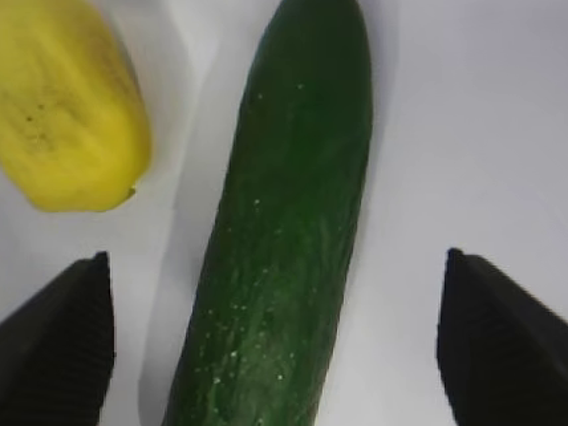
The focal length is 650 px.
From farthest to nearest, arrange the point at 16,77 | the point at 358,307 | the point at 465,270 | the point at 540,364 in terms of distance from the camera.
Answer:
the point at 358,307
the point at 16,77
the point at 465,270
the point at 540,364

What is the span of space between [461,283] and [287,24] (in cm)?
10.2

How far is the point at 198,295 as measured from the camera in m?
0.189

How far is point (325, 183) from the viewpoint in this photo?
0.177m

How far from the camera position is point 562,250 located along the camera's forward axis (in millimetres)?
212

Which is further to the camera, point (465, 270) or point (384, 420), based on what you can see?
point (384, 420)

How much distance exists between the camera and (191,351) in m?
0.186

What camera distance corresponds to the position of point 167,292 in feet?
0.733

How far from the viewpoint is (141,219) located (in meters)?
0.219

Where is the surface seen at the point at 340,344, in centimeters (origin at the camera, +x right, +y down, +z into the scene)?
(1.9, 4.4, 22.2)

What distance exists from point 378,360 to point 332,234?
0.064 meters

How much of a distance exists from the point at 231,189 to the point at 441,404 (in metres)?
0.106

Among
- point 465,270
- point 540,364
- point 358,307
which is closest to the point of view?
point 540,364

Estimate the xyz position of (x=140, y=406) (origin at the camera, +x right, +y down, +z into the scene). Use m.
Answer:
(-0.050, 0.067, 0.231)

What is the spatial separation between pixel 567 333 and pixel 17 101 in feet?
0.474

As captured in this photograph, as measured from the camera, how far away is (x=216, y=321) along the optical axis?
0.592 feet

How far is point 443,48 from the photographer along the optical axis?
8.00 inches

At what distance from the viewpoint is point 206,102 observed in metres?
0.211

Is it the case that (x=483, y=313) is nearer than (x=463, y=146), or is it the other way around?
(x=483, y=313)

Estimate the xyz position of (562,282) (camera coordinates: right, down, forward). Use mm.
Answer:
(89, 22, 214)

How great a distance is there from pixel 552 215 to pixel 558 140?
0.079 ft

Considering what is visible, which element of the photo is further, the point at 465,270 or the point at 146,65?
the point at 146,65

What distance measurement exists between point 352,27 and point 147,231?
96 millimetres
